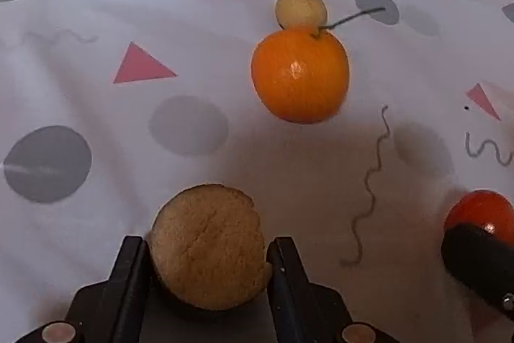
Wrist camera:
the orange @ (299,70), width
(in m) Return JSON. -> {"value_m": 0.038}
How far does the orange @ (299,70) lie from the point of view of this shot in m? Return JSON. -> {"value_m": 0.158}
What's the depth of the tan ball @ (299,9) in this frame in m? Return JSON. -> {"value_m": 0.209}
